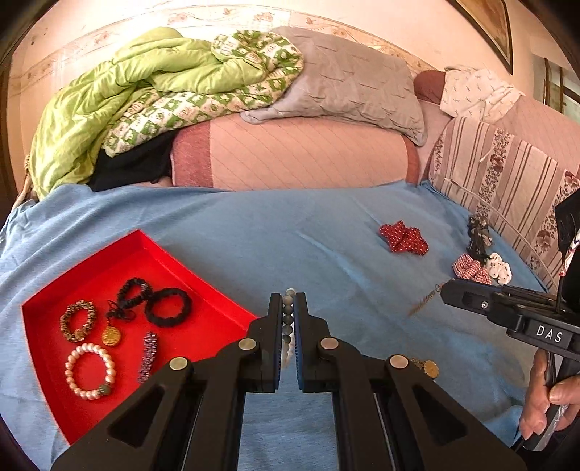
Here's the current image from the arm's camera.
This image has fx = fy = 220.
Q: From the blue sheet @ (254, 236), how far is the gold pendant @ (111, 336), in centimeters?
A: 26.4cm
Q: Which one is closer up, the gold pendant @ (111, 336) or the blue sheet @ (254, 236)?
A: the gold pendant
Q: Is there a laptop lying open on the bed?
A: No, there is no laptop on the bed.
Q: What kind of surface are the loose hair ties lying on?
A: A bed with a blue sheet
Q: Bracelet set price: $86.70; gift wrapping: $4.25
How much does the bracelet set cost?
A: The bracelet set costs $86.70.
Q: What's the depth of the green duvet @ (127, 98) in this frame, in centimeters?
A: 37.5cm
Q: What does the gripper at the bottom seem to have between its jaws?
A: A string of pale beads
